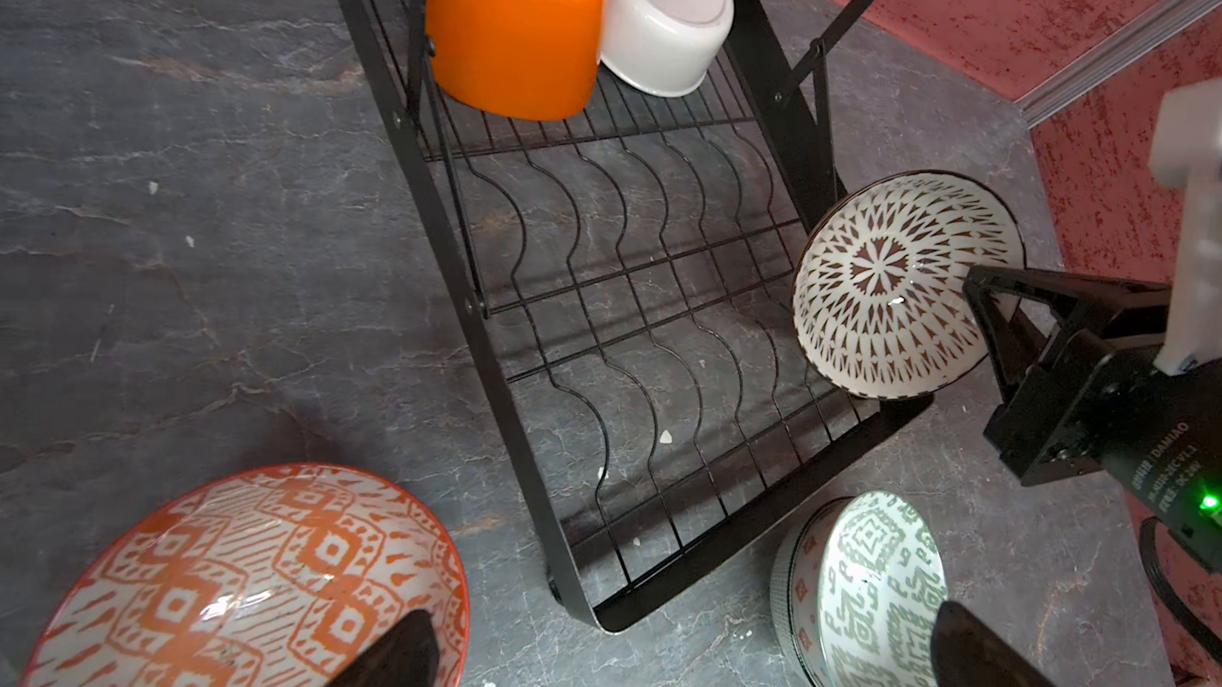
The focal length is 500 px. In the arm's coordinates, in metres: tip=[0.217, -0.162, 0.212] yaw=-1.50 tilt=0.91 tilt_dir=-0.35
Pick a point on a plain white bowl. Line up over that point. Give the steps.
Plain white bowl: pixel (667, 17)
Going straight down, the gripper lands at: (500, 575)
Offset right in the picture ≈ 0.056 m
Offset up in the picture ≈ 0.316 m
Picture right, in the arm's axes = (cos(yaw), sin(yaw)) = (cos(-1.50), sin(-1.50)) = (0.071, -0.997)
Picture up, in the arm's axes = (-sin(yaw), cos(yaw)) = (0.997, 0.071)
Move = offset right × picture right + offset up × picture up = 0.056 × (0.071, -0.997) + 0.316 × (0.997, 0.071) = (0.319, -0.033) m
New position = tip + move = (0.217, -0.162) + (0.319, -0.033) = (0.536, -0.195) m
Distance to move = √(0.319² + (-0.033)²) = 0.321 m
Already lined up (within 0.02 m)? 0.321 ≥ 0.02, so no
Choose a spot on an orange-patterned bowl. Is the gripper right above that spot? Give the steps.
Orange-patterned bowl: pixel (263, 578)
Going straight down, the gripper lands at: (500, 575)
Offset right in the picture ≈ -0.097 m
Offset up in the picture ≈ 0.004 m
Picture right, in the arm's axes = (cos(yaw), sin(yaw)) = (cos(-1.50), sin(-1.50)) = (0.071, -0.997)
Picture up, in the arm's axes = (-sin(yaw), cos(yaw)) = (0.997, 0.071)
Move = offset right × picture right + offset up × picture up = -0.097 × (0.071, -0.997) + 0.004 × (0.997, 0.071) = (-0.003, 0.097) m
New position = tip + move = (0.217, -0.162) + (-0.003, 0.097) = (0.214, -0.065) m
Distance to move = √((-0.003)² + 0.097²) = 0.097 m
Lined up (within 0.02 m)? 0.097 ≥ 0.02, so no
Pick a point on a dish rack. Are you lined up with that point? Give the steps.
Dish rack: pixel (618, 236)
Going straight down, the gripper lands at: (500, 575)
Offset right in the picture ≈ 0.056 m
Offset up in the picture ≈ 0.205 m
Picture right, in the arm's axes = (cos(yaw), sin(yaw)) = (cos(-1.50), sin(-1.50)) = (0.071, -0.997)
Picture up, in the arm's axes = (-sin(yaw), cos(yaw)) = (0.997, 0.071)
Move = offset right × picture right + offset up × picture up = 0.056 × (0.071, -0.997) + 0.205 × (0.997, 0.071) = (0.208, -0.041) m
New position = tip + move = (0.217, -0.162) + (0.208, -0.041) = (0.425, -0.203) m
Distance to move = √(0.208² + (-0.041)²) = 0.212 m
Lined up (within 0.02 m)? 0.212 ≥ 0.02, so no
